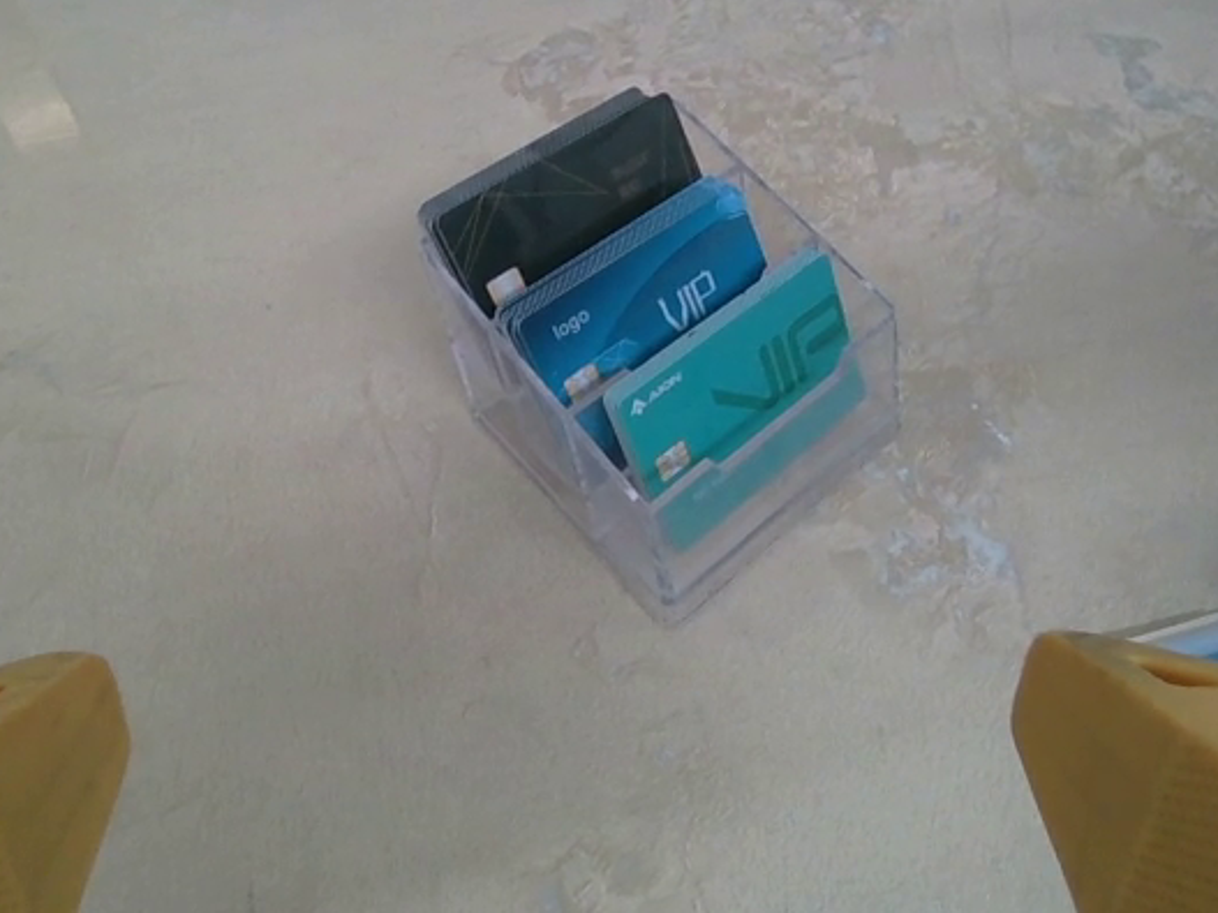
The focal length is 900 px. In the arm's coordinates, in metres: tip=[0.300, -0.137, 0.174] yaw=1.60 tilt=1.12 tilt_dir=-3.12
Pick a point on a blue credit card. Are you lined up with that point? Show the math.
Blue credit card: pixel (595, 317)
Spot straight below the gripper: (551, 892)
Gap right in the picture ≈ 0.011 m
Gap up in the picture ≈ 0.134 m
Picture right, in the arm's axes = (cos(yaw), sin(yaw)) = (cos(1.60), sin(1.60)) = (-0.029, 1.000)
Picture up, in the arm's axes = (-sin(yaw), cos(yaw)) = (-1.000, -0.029)
Move = gap right * picture right + gap up * picture up = 0.011 * (-0.029, 1.000) + 0.134 * (-1.000, -0.029) = (-0.134, 0.007) m
New position = tip + move = (0.300, -0.137) + (-0.134, 0.007) = (0.166, -0.130) m
Distance to move = sqrt((-0.134)^2 + 0.007^2) = 0.134 m
Lined up (within 0.02 m)? 0.134 >= 0.02, so no
